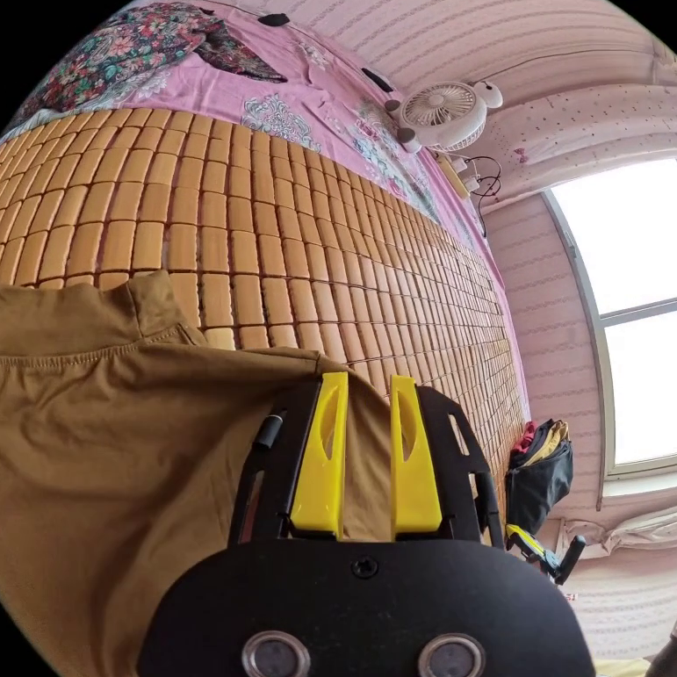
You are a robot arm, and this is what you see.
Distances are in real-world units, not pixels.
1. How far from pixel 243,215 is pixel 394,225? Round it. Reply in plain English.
~28 cm
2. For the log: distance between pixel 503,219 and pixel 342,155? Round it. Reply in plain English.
I get 163 cm.
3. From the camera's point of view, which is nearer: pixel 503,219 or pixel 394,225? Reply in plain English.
Pixel 394,225 is the nearer one.
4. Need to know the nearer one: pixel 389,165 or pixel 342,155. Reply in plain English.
Closer: pixel 342,155
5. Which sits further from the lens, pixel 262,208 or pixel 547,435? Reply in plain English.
I think pixel 547,435.
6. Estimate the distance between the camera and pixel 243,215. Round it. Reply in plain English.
Roughly 23 cm.
